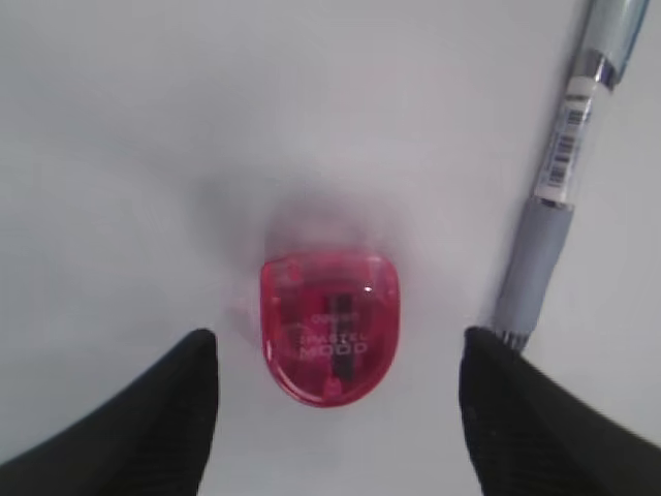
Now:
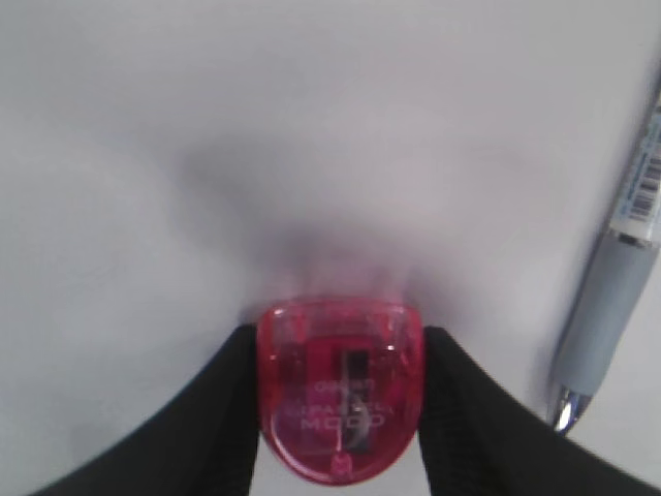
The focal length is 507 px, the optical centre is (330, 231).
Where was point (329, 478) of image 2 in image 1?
[322, 400]
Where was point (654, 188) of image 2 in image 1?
[566, 160]
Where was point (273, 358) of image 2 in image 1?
[273, 299]
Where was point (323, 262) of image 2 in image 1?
[310, 230]
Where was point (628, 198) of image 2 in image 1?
[546, 170]
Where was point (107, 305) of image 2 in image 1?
[132, 270]
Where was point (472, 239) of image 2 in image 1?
[428, 207]
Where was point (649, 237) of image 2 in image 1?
[563, 199]
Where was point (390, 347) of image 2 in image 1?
[370, 289]
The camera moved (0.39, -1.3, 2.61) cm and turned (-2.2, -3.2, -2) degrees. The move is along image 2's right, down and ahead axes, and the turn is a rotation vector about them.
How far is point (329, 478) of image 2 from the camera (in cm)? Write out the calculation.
Match in image 1: (322, 400)
Lens distortion: small
Without the rotation = (322, 400) rotated by (2.2, 3.2, 2) degrees = (345, 379)
Disparity in y = 379 - 478 = -99 px
Pixels from centre = 379 - 231 = 148 px
Depth = (focal length × move down - pixels from centre × move ahead) / disparity = (507 × (-1.3) - 148 × 2.61) / (-99) = (-659.1 - 386.28) / (-99) = -1045.38 / (-99) = 10.6 cm
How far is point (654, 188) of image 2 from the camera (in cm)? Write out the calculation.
Match in image 1: (566, 160)
Lens distortion: small
Without the rotation = (566, 160) rotated by (2.2, 3.2, 2) degrees = (606, 147)
Disparity in x = 606 - 654 = -48 px
Pixels from centre = 606 - 330 = 276 px
Depth = (focal length × move right - pixels from centre × move ahead) / disparity = (507 × 0.39 - 276 × 2.61) / (-48) = (197.73 - 720.36) / (-48) = -522.63 / (-48) = 10.9 cm
